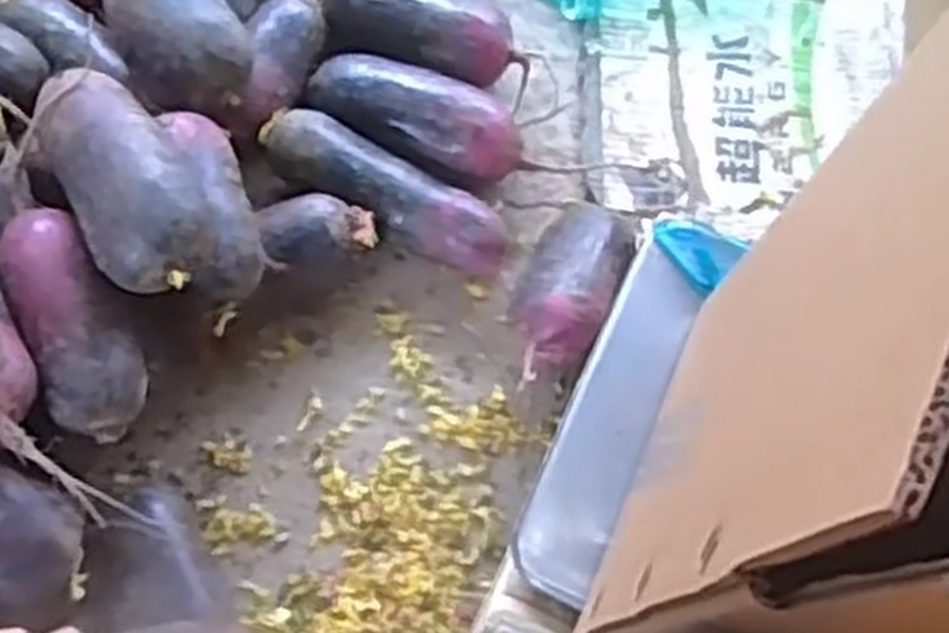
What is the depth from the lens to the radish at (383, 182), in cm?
75.7
